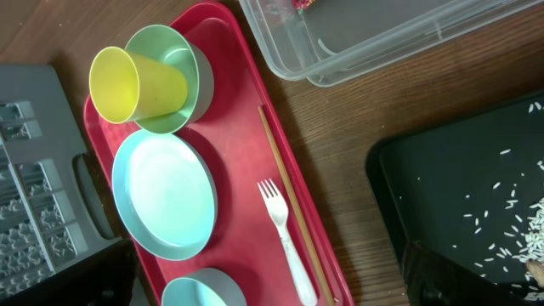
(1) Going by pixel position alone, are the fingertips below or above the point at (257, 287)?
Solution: In the photo, the fingertips are above the point at (257, 287).
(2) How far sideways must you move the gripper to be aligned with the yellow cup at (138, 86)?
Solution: Probably 5.0 inches to the left.
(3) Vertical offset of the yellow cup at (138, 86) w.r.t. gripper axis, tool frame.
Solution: Offset is 0.8 inches up.
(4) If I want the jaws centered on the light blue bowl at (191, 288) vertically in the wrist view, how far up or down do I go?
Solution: Approximately 10.0 inches down.
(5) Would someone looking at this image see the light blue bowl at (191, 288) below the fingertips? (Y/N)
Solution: Y.
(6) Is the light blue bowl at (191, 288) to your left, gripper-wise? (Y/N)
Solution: Y
